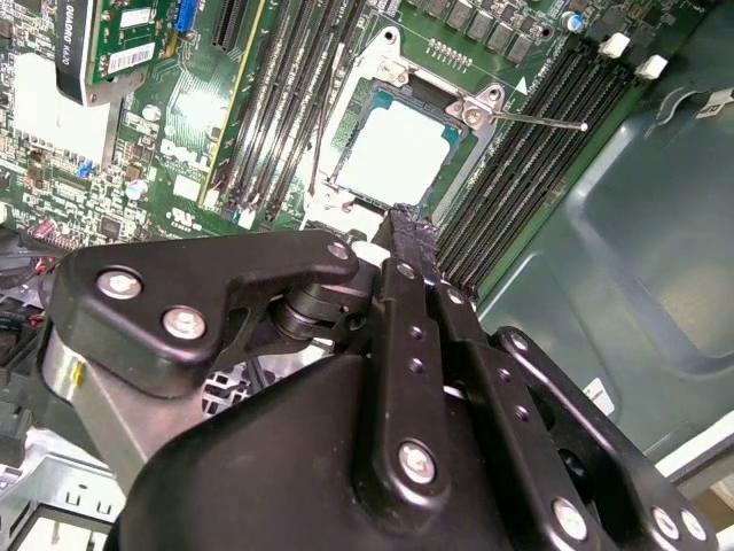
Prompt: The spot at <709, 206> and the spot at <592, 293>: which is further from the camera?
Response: spot at <592, 293>

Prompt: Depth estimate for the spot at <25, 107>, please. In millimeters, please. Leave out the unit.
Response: 222

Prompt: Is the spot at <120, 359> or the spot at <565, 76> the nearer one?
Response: spot at <120, 359>

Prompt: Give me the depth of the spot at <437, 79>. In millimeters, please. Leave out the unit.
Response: 209

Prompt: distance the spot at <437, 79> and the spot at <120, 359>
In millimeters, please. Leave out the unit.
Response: 188

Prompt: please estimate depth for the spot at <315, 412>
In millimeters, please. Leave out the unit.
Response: 72

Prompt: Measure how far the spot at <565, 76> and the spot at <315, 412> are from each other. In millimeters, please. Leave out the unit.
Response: 204

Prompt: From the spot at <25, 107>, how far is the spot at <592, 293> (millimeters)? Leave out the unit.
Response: 283

